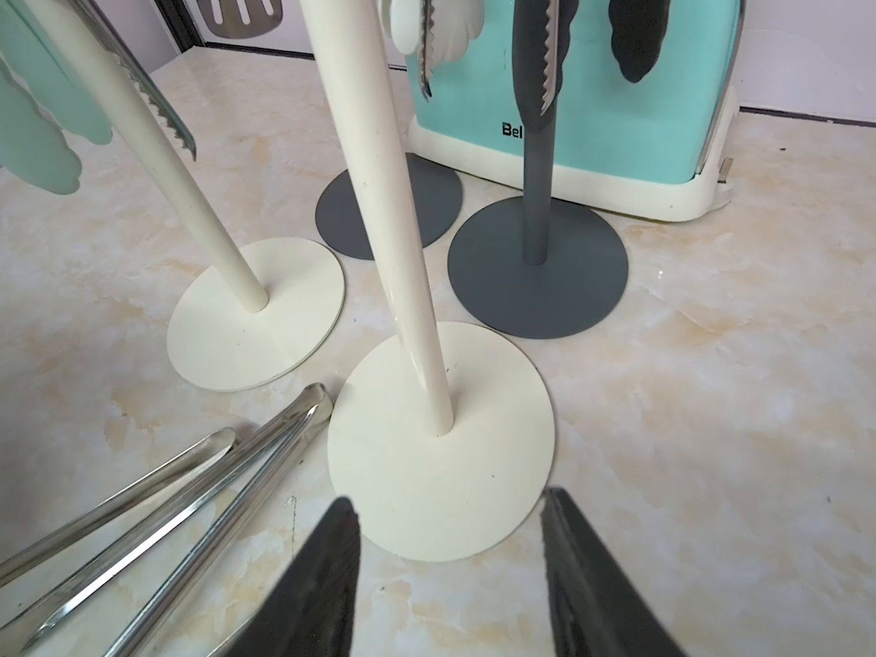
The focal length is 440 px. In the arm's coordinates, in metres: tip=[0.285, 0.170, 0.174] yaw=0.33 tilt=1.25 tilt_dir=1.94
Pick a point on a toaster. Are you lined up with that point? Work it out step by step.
Toaster: at (653, 95)
Where the gripper would land if it went straight down: (490, 640)
Error right in the image ~ 0.127 m
Error up in the image ~ 0.249 m
Image right, in the arm's axes = (cos(yaw), sin(yaw)) = (cos(0.33), sin(0.33)) = (0.946, 0.324)
Image up, in the arm's axes = (-sin(yaw), cos(yaw)) = (-0.324, 0.946)
Move = error right * image right + error up * image up = 0.127 * (0.946, 0.324) + 0.249 * (-0.324, 0.946) = (0.039, 0.277) m
Goal = tip + move = (0.285, 0.170) + (0.039, 0.277) = (0.324, 0.447) m
Distance to move = sqrt(0.039**2 + 0.277**2) = 0.280 m
Lined up (within 0.02 m)? 0.280 >= 0.02, so no
